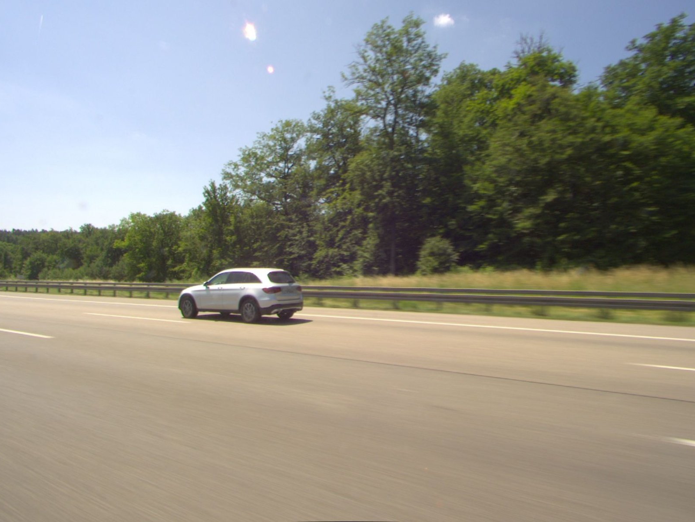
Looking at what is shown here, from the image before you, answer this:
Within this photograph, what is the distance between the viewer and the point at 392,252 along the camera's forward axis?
40795mm

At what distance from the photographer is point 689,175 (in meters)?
30.1

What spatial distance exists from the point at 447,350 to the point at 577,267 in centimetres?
2417

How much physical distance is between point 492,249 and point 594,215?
293 inches

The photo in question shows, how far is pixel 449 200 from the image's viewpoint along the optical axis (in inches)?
1594

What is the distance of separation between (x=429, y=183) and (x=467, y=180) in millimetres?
8863

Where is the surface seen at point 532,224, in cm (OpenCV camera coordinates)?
(1311, -249, 3033)

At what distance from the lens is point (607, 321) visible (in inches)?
560

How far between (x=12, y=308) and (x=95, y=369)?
15.8 m

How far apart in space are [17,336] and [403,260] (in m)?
33.7

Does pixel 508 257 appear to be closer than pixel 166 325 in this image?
No

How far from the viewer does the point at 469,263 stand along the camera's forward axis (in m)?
36.6

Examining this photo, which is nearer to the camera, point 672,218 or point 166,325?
point 166,325

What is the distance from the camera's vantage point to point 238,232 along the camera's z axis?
71.4 m

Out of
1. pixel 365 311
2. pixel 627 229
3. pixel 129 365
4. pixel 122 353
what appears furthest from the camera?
pixel 627 229

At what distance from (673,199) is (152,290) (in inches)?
1381

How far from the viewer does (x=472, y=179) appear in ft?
116

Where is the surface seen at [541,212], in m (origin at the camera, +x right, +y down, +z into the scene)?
(13.47, -3.26, 29.67)

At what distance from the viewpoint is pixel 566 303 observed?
14.8m

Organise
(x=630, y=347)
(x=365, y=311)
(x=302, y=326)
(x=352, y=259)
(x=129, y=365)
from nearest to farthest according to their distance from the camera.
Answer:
(x=129, y=365) → (x=630, y=347) → (x=302, y=326) → (x=365, y=311) → (x=352, y=259)

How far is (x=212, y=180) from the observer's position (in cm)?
7383

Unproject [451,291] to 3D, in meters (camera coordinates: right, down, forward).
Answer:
(4.21, 1.20, 17.18)

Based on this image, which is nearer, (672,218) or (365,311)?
(365,311)
